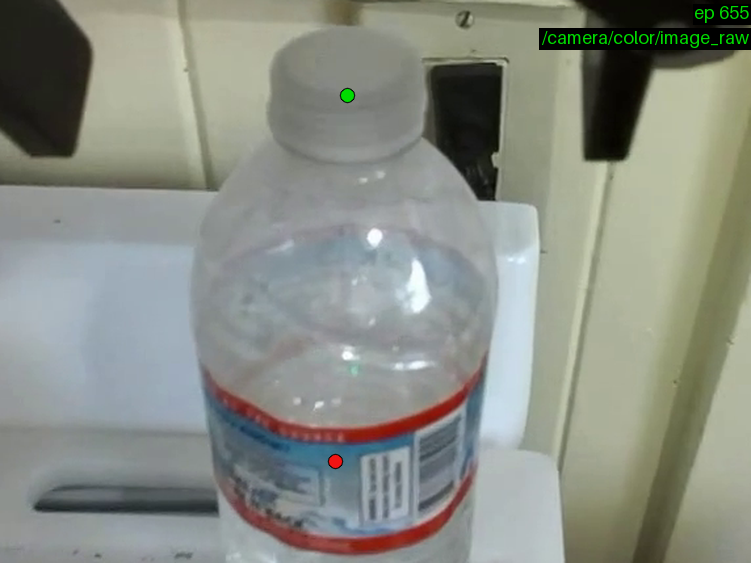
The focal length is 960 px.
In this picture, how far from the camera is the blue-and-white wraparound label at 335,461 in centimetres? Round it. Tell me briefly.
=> The blue-and-white wraparound label at 335,461 appears at a camera distance of 19 cm.
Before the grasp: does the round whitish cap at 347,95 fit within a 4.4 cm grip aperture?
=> yes
